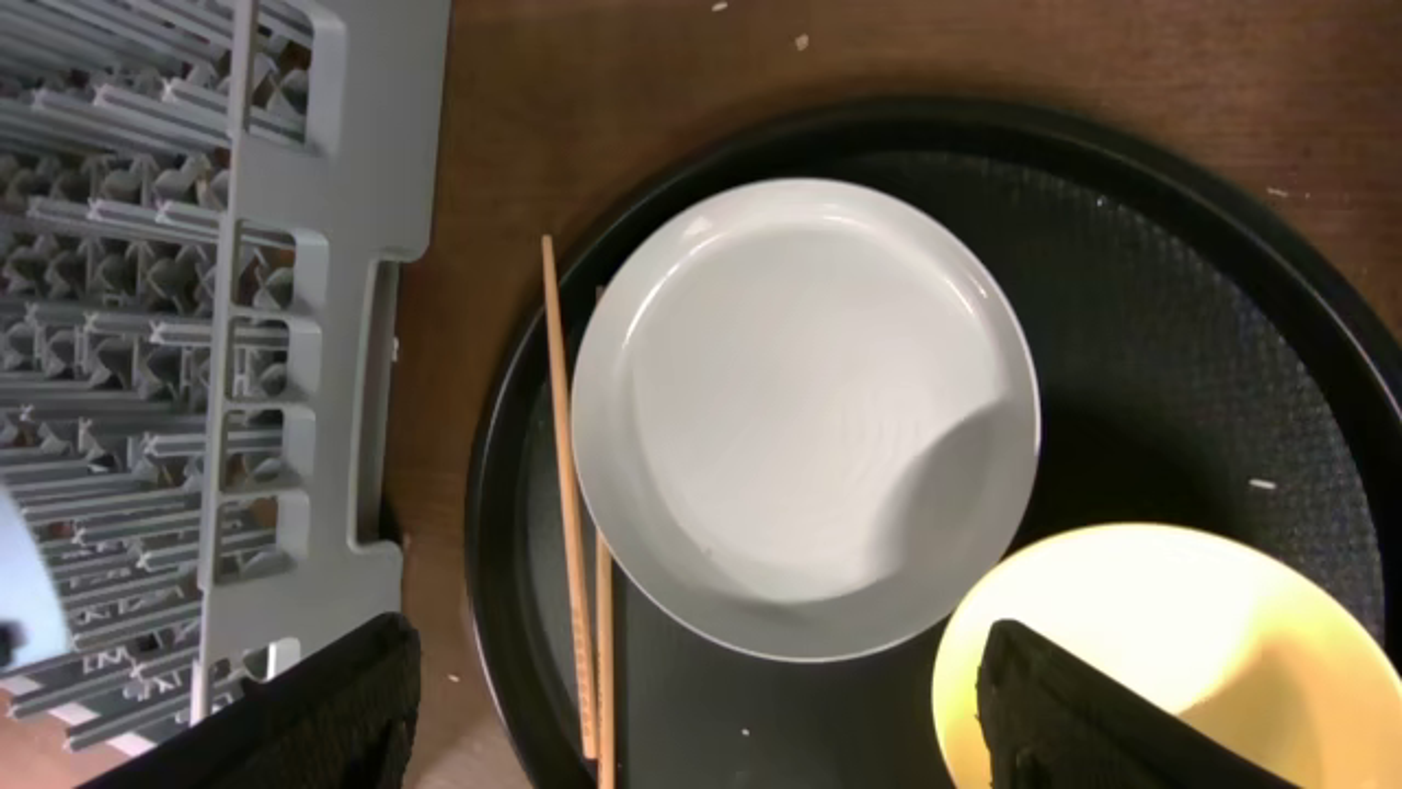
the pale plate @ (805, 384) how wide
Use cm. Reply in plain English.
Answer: The width across the pale plate @ (805, 384) works out to 18.5 centimetres.
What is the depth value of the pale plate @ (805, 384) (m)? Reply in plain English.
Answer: Relative to the camera, the pale plate @ (805, 384) sits at a depth of 0.291 metres.
